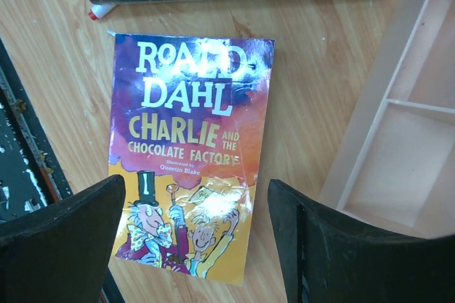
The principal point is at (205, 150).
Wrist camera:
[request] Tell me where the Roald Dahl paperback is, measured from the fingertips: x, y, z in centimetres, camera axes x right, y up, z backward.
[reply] (-0.9, 2.2, -7.1)
